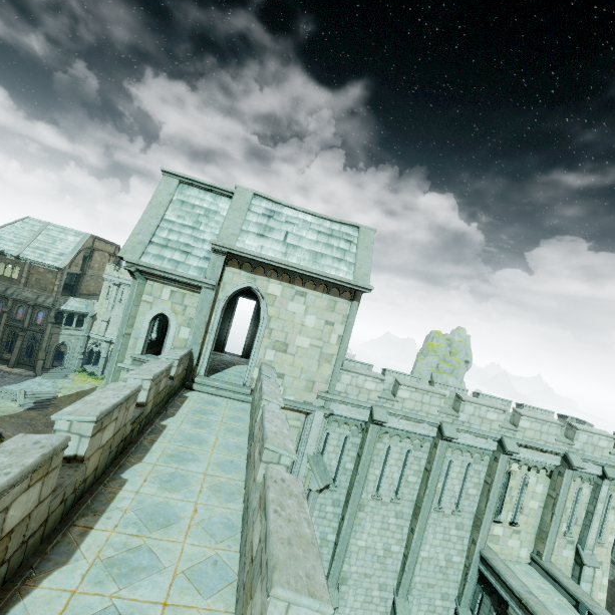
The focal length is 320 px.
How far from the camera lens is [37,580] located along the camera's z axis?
3969 mm

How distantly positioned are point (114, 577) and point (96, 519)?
1.21 m

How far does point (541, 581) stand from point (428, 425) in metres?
8.91

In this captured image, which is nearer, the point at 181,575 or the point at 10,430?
the point at 181,575

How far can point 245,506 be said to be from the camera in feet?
20.3

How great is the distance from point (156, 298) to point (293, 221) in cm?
666

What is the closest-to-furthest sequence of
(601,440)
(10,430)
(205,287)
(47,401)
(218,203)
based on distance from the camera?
1. (205,287)
2. (218,203)
3. (601,440)
4. (10,430)
5. (47,401)

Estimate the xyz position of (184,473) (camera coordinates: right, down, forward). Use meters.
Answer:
(-2.74, 3.67, 7.06)

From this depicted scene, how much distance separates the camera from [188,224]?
46.0ft

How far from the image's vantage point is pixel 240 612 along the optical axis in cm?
395

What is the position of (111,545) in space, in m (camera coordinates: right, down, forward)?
(-2.95, 3.57, 4.76)

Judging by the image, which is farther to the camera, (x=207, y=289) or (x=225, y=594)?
(x=207, y=289)

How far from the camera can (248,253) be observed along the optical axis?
12841mm

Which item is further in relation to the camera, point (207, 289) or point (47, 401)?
point (47, 401)

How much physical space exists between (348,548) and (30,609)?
1415 centimetres

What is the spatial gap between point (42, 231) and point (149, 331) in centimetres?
4866

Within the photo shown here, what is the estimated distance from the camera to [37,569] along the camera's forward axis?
13.5 ft

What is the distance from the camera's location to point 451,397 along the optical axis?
1879cm

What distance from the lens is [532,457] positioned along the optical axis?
51.7ft

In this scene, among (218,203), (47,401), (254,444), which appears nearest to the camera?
(254,444)

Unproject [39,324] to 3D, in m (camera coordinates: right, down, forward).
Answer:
(-36.74, 2.30, 43.45)

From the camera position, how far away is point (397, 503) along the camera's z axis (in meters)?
14.9

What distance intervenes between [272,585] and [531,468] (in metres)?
18.1
